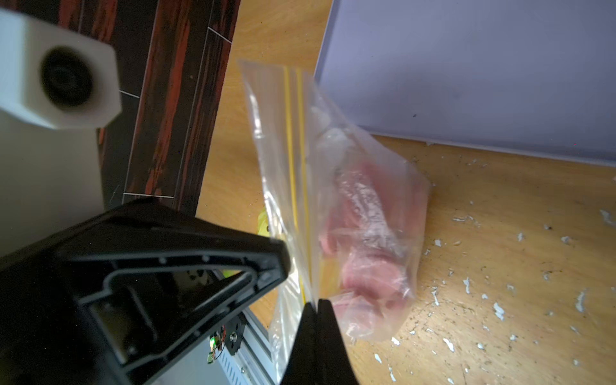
Prompt: Does aligning the hand with the lavender tray at [466, 66] involve moving right? True or false?
Response: true

Prompt: Which direction along the image's vertical axis must the gripper shift to point at the lavender tray at [466, 66]? Use a full sentence.
Response: To aim directly at the lavender tray at [466, 66], the end effector must shift, in its own camera frame, up.

Prompt: What forward distance along the gripper's pointing direction separates the fingertips from the lavender tray at [466, 66]? Use a full sentence.
Response: Looking down the gripper's axis, the fingertips are behind the lavender tray at [466, 66] by 16.4 centimeters.

